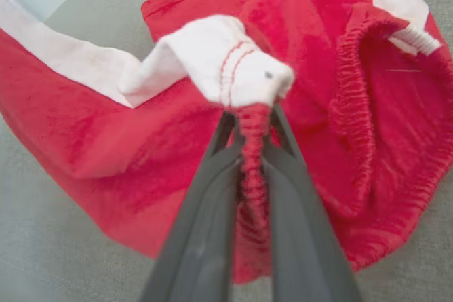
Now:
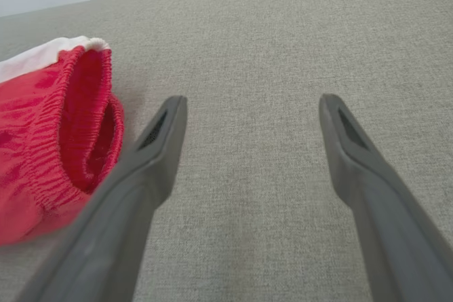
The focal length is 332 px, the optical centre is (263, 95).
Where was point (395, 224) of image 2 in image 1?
on the gripper
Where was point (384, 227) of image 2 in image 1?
on the gripper
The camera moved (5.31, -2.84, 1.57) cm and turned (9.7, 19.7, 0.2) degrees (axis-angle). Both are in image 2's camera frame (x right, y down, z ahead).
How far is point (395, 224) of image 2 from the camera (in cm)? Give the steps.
In image 1: it moves with the camera, so can't triangulate
Estimated depth ≈ 6.7 cm
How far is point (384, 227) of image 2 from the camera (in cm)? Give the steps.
In image 1: it moves with the camera, so can't triangulate
Estimated depth ≈ 6.7 cm
